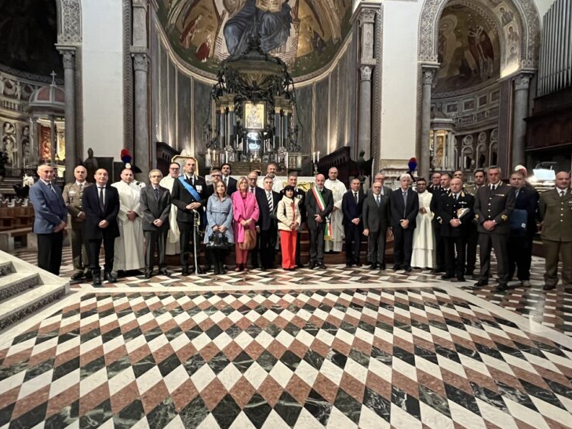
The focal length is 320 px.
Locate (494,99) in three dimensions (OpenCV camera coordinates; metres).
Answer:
(10.58, -5.80, 16.57)

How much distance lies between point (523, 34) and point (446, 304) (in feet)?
42.1

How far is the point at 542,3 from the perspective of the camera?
38.2ft

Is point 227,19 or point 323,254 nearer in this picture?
point 323,254

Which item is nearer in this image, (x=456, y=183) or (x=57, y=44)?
(x=456, y=183)

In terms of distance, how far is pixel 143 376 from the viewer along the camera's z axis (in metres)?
2.45

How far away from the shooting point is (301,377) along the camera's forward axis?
2.46 meters

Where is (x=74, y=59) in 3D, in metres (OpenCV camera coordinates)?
(-6.50, -4.77, 10.00)

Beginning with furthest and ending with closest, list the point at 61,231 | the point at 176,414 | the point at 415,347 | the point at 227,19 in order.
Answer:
the point at 227,19, the point at 61,231, the point at 415,347, the point at 176,414

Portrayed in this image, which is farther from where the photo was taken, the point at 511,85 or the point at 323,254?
the point at 511,85

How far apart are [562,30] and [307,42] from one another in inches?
441

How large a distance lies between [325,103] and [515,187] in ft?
43.5

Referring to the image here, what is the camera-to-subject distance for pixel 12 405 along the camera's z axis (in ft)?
6.86

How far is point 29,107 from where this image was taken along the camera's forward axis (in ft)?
59.4

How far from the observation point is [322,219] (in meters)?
6.12

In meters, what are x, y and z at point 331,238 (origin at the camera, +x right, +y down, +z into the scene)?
(0.92, 0.48, 6.56)

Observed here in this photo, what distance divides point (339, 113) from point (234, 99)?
17.8ft

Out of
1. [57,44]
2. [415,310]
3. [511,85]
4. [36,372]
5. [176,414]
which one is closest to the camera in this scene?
[176,414]

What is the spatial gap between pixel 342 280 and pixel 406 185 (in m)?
2.21

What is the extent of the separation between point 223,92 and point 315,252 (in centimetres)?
1297

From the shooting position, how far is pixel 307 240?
7.23m

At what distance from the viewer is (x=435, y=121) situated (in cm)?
1812

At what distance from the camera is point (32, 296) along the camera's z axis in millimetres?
3840
